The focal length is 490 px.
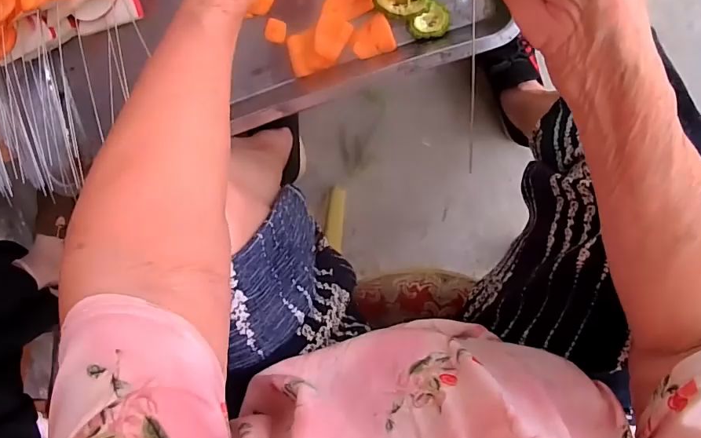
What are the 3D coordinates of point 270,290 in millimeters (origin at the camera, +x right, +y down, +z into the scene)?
(-57, 52, 343)

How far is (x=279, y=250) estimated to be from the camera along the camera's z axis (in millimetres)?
359

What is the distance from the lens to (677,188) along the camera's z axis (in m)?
0.190

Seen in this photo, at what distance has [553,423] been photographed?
0.239m

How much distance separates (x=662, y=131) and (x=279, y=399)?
0.270 meters

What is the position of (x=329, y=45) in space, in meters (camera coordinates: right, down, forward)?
(-0.018, -0.141, 0.379)

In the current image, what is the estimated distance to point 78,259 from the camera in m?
0.212

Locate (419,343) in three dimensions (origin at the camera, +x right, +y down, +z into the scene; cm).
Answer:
(4.8, 8.9, 33.3)

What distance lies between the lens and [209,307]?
9.55 inches

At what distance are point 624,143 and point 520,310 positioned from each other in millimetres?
210

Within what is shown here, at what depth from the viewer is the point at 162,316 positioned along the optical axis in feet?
0.683

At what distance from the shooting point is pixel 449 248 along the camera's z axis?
0.772m

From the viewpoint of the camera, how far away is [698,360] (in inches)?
8.06

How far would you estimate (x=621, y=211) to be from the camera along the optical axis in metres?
0.214
